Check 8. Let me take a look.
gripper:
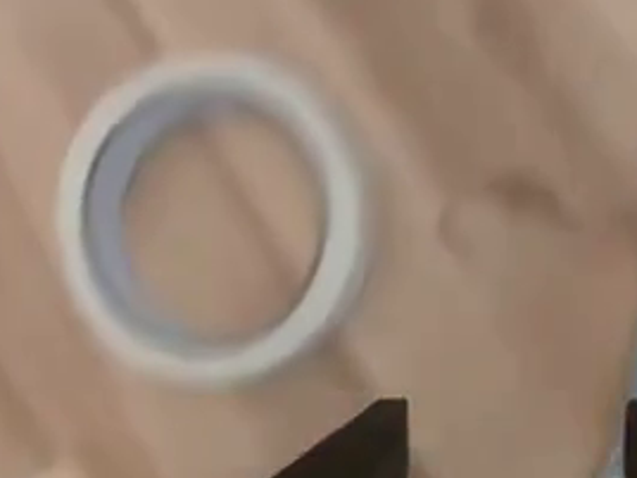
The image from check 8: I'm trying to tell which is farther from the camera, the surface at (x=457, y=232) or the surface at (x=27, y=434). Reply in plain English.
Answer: The surface at (x=27, y=434) lies farther out.
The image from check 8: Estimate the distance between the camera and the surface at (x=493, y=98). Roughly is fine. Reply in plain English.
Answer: The surface at (x=493, y=98) sits about 23 cm away.
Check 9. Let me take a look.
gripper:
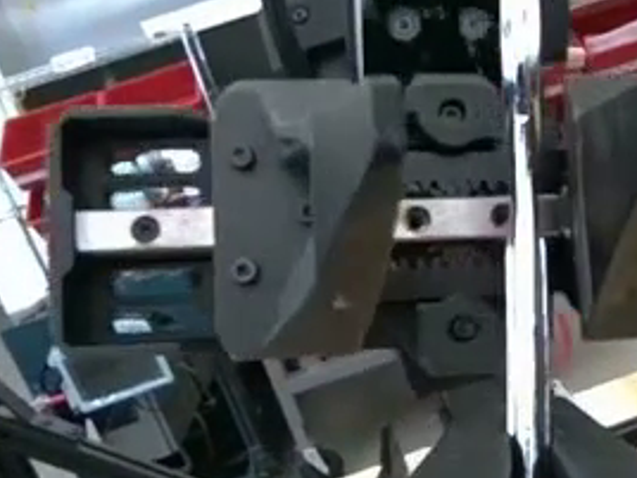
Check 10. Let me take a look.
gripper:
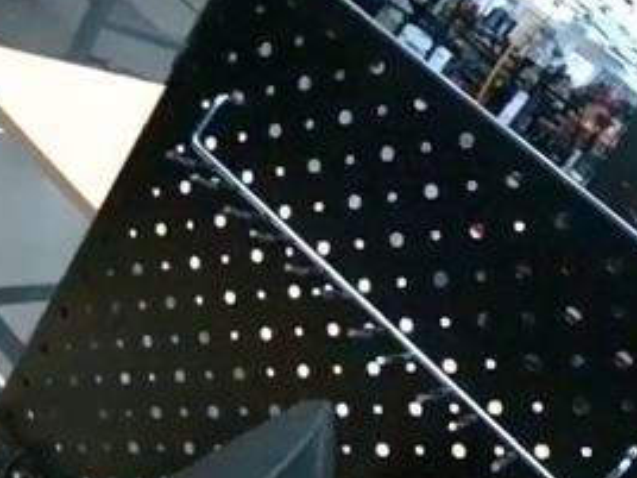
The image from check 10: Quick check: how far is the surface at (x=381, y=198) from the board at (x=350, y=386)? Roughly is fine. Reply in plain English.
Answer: Around 8 cm, point to point.
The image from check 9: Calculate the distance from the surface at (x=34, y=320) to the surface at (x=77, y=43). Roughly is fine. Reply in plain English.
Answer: 285 cm or so.
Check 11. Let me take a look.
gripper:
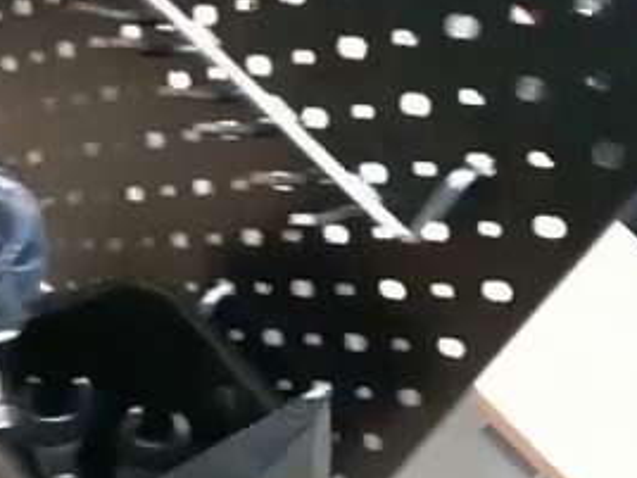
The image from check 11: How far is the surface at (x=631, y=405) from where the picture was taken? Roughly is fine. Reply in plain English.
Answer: 104 cm or so.
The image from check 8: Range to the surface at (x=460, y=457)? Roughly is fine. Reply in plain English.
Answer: It's roughly 23 cm from the lens.
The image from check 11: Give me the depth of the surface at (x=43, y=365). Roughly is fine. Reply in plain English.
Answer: Depth: 26 cm.
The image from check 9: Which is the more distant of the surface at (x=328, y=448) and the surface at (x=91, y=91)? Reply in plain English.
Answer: The surface at (x=91, y=91), it's more distant.
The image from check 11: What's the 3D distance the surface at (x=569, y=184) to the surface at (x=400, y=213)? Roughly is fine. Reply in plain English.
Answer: Around 5 cm.
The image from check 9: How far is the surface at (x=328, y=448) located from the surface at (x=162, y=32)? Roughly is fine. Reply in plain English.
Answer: Roughly 292 cm.
